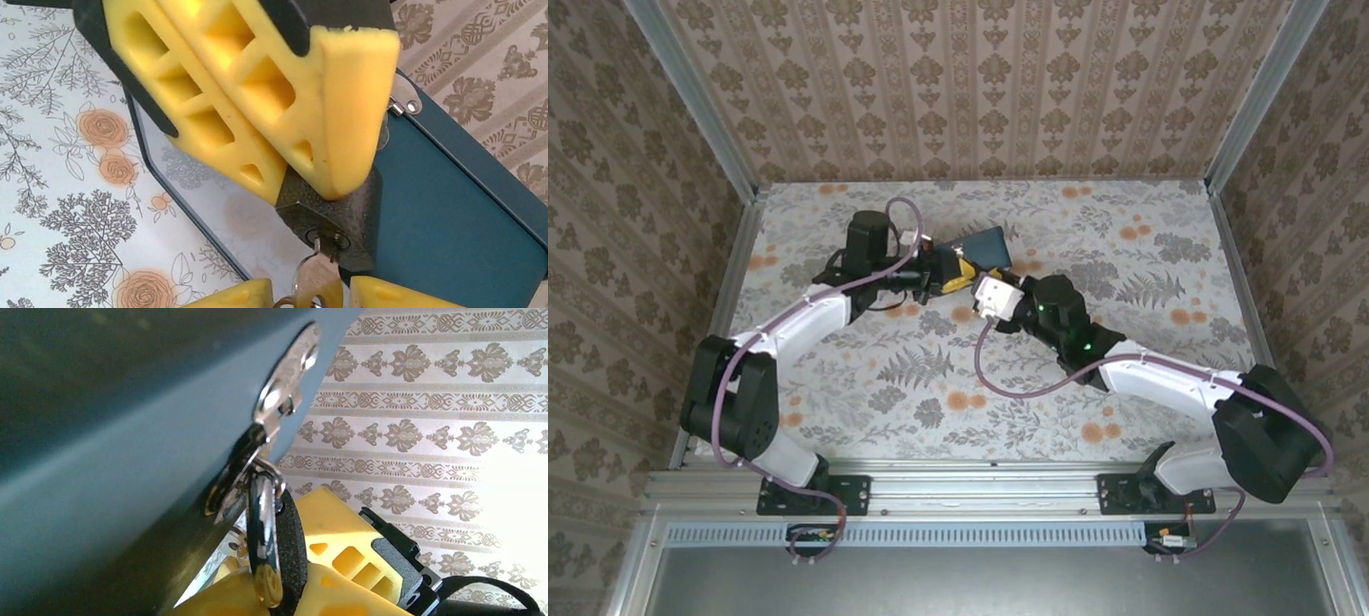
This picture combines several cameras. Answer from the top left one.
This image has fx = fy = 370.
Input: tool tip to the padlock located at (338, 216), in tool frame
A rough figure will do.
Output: 1 cm to the right, 2 cm up, 0 cm forward
